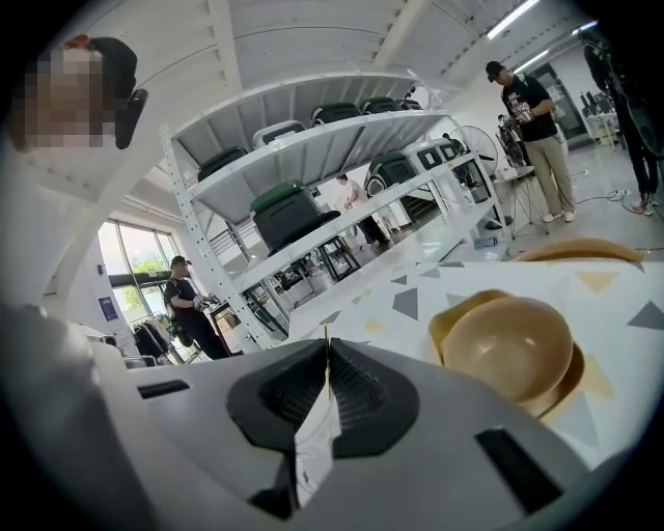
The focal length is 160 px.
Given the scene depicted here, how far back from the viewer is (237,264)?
577.8cm

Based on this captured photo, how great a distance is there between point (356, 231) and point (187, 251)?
5.943 meters

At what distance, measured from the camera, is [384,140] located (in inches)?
40.24

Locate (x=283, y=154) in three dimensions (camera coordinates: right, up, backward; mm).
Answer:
(-233, 530, -653)

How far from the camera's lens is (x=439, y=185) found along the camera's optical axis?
148.0 centimetres

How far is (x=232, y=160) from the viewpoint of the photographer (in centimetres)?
62.9

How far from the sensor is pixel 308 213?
64.9cm

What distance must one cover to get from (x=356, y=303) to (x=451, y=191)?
179.2cm

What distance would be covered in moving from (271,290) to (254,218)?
2.140ft

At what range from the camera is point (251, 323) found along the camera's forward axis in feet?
1.769

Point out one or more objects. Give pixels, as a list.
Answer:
- bowl (509, 347)

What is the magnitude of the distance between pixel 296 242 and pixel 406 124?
47.07 inches

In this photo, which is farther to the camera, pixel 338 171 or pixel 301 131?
pixel 338 171

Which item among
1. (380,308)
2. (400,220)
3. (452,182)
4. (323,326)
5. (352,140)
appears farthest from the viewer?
(400,220)

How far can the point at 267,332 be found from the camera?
563mm

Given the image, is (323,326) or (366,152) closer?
(323,326)

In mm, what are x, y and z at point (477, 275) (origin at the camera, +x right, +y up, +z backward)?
(298, -24, -253)

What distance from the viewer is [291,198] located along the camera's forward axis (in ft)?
2.091
